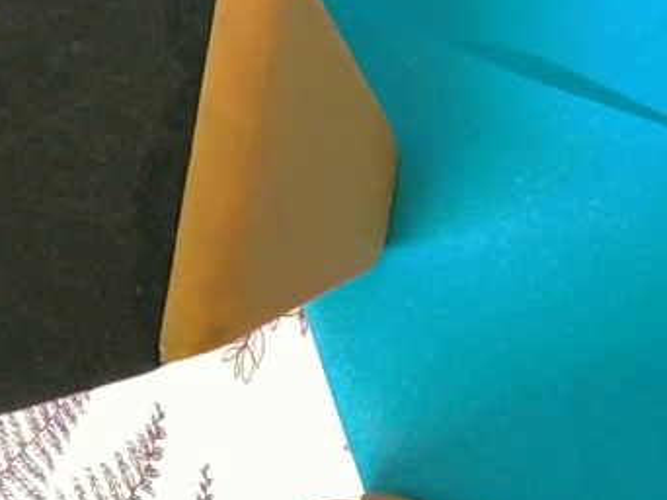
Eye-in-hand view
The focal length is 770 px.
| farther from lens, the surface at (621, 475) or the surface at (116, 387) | the surface at (116, 387) |
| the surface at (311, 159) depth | 70 millimetres |
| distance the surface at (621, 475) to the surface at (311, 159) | 46 millimetres |
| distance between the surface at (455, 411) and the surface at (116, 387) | 62 millimetres |
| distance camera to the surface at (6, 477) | 147 millimetres |
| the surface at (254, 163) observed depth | 61 millimetres |
